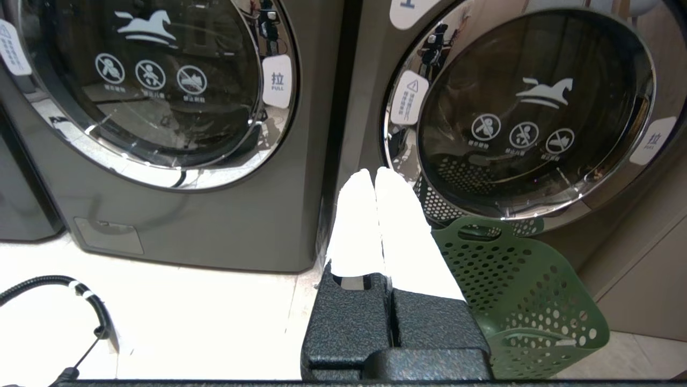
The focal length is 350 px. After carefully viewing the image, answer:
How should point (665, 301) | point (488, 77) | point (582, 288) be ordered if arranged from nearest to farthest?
point (488, 77) → point (582, 288) → point (665, 301)

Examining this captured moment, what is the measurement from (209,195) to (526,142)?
68.0 cm

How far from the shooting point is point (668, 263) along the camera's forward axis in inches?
31.65

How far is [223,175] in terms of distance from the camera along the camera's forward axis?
755 millimetres

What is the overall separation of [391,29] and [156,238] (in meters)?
0.75

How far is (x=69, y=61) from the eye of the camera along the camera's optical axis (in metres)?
0.62

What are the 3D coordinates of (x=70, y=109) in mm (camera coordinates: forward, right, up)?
(669, -533, 164)

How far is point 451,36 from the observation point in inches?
21.69

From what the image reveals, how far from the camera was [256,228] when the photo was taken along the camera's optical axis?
34.12 inches

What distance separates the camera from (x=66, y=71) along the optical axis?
2.080 ft

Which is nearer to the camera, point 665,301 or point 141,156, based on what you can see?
point 141,156

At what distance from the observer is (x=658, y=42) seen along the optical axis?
1.769 feet

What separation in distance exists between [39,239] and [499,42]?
48.25 inches

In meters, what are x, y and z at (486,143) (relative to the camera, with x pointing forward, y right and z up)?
(0.664, 0.272, 0.096)

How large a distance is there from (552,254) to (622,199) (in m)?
0.18

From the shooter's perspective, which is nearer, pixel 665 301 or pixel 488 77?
pixel 488 77

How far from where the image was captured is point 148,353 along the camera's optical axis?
0.78 m

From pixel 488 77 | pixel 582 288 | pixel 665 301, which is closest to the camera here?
pixel 488 77

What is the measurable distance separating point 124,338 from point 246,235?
360 mm

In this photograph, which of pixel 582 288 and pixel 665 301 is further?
pixel 665 301

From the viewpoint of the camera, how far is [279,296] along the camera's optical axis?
0.94m

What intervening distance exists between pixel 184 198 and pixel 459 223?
0.62 meters

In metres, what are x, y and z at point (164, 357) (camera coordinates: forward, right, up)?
(0.779, -0.407, -0.370)
